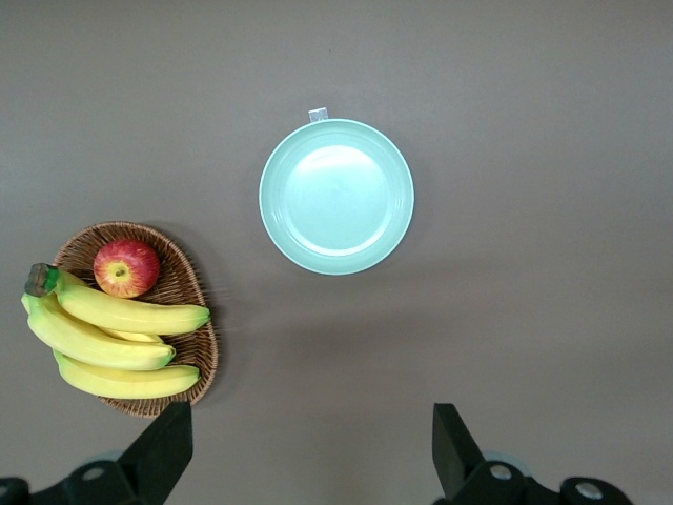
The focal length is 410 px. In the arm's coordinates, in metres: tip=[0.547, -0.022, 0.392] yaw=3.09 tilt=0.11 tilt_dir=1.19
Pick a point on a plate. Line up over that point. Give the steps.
Plate: at (338, 184)
Going straight down, the gripper lands at: (342, 246)
Error right in the image ≈ -0.005 m
Error up in the image ≈ 0.082 m
Image right, in the arm's axes = (cos(yaw), sin(yaw)) = (cos(3.09), sin(3.09)) = (-0.999, 0.052)
Image up, in the arm's axes = (-sin(yaw), cos(yaw)) = (-0.052, -0.999)
Move = error right × image right + error up × image up = -0.005 × (-0.999, 0.052) + 0.082 × (-0.052, -0.999) = (0.001, -0.082) m
Target = tip + move = (0.547, -0.022) + (0.001, -0.082) = (0.548, -0.104) m
Distance to move = √(0.001² + (-0.082)²) = 0.082 m
Lined up before the move (within 0.02 m)? 0.082 ≥ 0.02, so no
